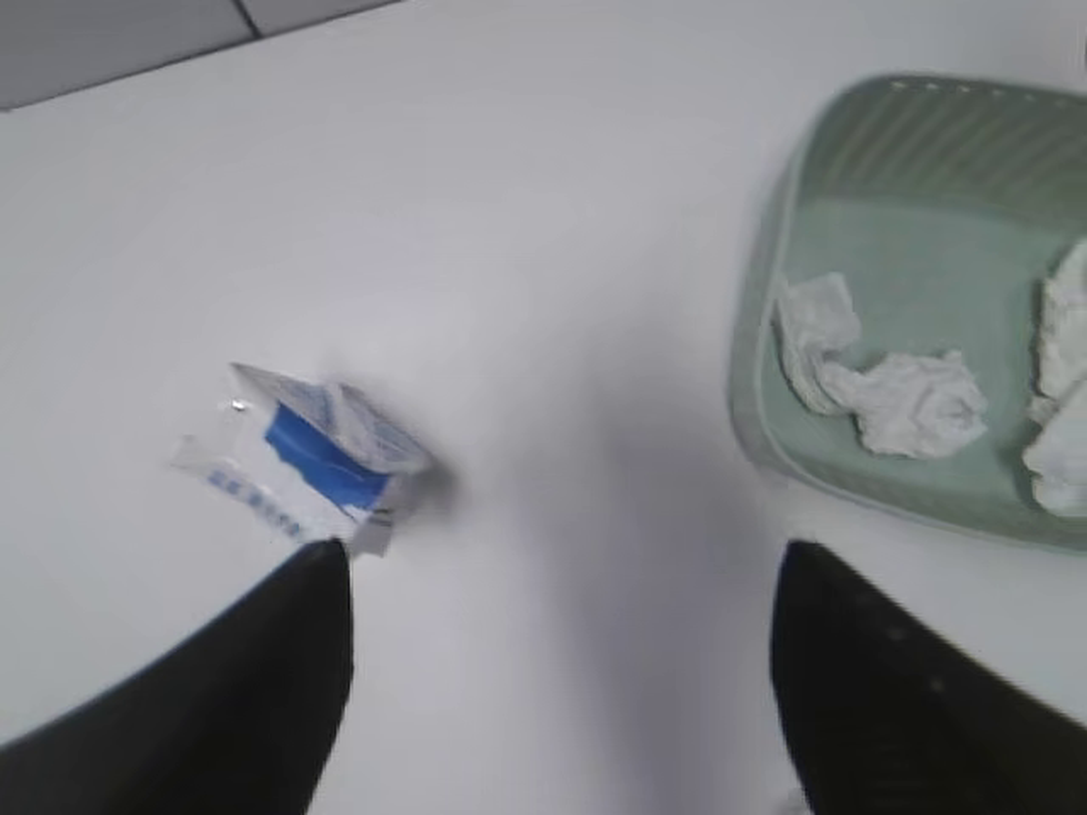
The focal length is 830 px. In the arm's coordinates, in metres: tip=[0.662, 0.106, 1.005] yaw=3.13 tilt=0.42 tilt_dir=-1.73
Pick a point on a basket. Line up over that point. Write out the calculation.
Basket: at (934, 187)
Where the gripper would land: (517, 492)
Offset right in the image ≈ 0.174 m
Offset up in the image ≈ 0.130 m
Image right, in the arm's axes = (cos(yaw), sin(yaw)) = (cos(3.13), sin(3.13)) = (-1.000, 0.012)
Image up, in the arm's axes = (-sin(yaw), cos(yaw)) = (-0.012, -1.000)
Move = offset right × image right + offset up × image up = 0.174 × (-1.000, 0.012) + 0.130 × (-0.012, -1.000) = (-0.176, -0.128) m
New position = tip + move = (0.662, 0.106) + (-0.176, -0.128) = (0.486, -0.022) m
Distance to move = √((-0.176)² + (-0.128)²) = 0.218 m
Lined up already (within 0.02 m)? 0.218 ≥ 0.02, so no
